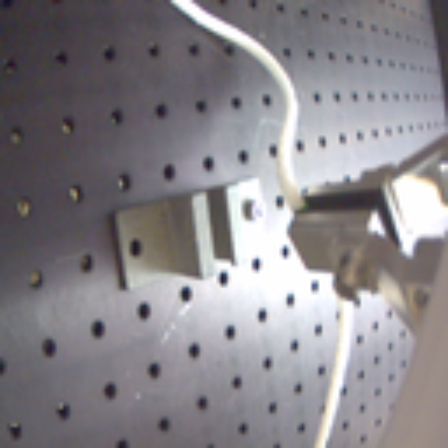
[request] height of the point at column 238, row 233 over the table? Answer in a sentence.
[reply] It's 2.8 cm up.
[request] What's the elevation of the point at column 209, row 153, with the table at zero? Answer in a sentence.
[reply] It's 0.0 cm up.
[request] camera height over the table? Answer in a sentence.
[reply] The camera is at 17.0 cm.
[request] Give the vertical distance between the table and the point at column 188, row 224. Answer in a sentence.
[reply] It's 2.2 cm up.
